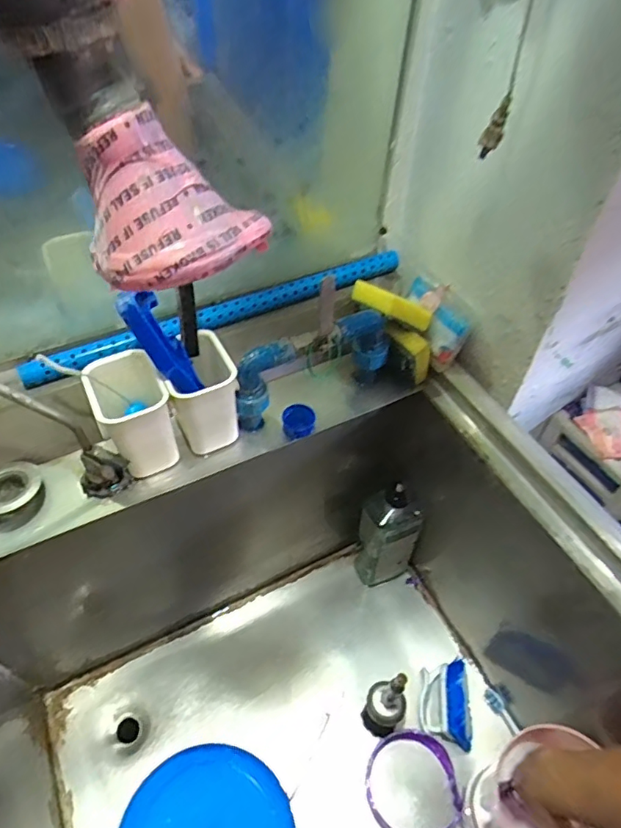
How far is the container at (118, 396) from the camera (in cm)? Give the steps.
Opposite edges: (113, 354), (156, 474)
Real size parallel to the image plane ≈ 13.5 cm
Size in pixels = √((156 - 113)² + (474 - 354)²) = 127 px
Focal length ≈ 530 px
Depth = focal length · real size / size in pixels = 530 · 13.5 / 127 = 56.3 cm
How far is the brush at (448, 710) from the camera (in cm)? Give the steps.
Opposite edges: (457, 657), (466, 752)
Real size parallel to the image plane ≈ 13.9 cm
Size in pixels = √((466 - 457)² + (752 - 657)²) = 95 px
Depth = focal length · real size / size in pixels = 530 · 13.9 / 95 = 77.5 cm
